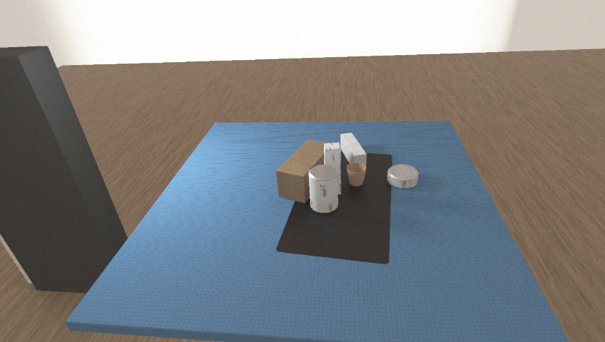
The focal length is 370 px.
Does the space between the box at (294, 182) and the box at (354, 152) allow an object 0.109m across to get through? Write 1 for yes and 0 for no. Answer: 0
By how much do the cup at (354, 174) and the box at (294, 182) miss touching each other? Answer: About 0.066m
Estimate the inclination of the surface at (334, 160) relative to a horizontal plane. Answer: About 90 degrees
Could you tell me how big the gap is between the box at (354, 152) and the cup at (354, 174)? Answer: About 0.034m
